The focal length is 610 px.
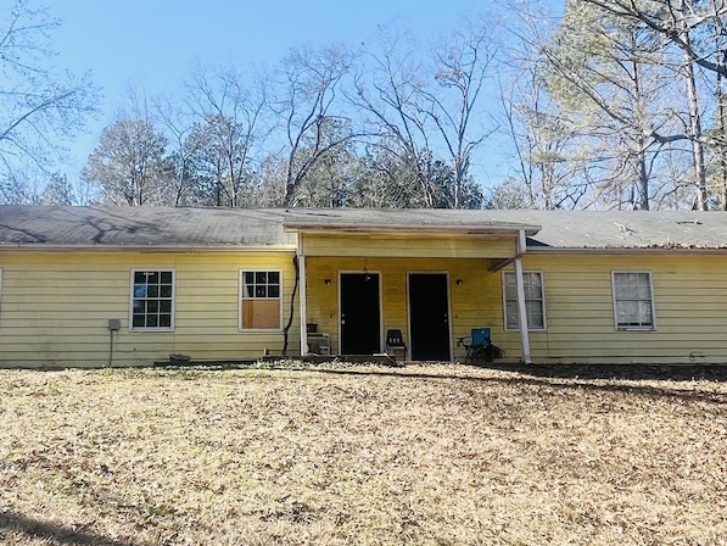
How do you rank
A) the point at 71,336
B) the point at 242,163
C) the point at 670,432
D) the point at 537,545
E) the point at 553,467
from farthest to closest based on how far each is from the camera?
1. the point at 242,163
2. the point at 71,336
3. the point at 670,432
4. the point at 553,467
5. the point at 537,545

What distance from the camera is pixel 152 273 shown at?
12230mm

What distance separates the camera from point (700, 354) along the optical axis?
42.4ft

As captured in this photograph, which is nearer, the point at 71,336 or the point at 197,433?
the point at 197,433

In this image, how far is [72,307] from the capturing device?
1186 cm

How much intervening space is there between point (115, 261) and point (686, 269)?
39.2 ft

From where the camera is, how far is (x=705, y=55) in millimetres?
19357

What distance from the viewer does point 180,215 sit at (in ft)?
47.9

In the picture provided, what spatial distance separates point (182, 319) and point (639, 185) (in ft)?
65.3

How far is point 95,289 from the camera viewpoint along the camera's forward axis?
39.3ft

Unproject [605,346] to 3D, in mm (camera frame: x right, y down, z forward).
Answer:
(5096, 1567, 12880)

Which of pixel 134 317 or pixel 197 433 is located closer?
pixel 197 433

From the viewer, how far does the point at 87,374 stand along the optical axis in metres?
9.77

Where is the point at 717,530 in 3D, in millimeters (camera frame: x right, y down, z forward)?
(2819, 2058, 4856)

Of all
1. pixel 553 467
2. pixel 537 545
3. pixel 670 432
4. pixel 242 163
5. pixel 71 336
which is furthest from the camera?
pixel 242 163

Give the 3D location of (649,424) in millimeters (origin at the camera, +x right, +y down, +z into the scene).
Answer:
(3517, 1875, 7516)

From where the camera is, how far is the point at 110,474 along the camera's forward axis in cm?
543

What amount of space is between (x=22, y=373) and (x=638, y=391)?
32.2 feet

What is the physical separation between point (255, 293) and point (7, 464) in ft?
23.4

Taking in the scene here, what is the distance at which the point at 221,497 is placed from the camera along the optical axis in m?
5.08

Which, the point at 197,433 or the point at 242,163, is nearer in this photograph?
the point at 197,433

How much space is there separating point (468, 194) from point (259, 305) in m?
18.8

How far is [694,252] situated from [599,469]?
8724mm
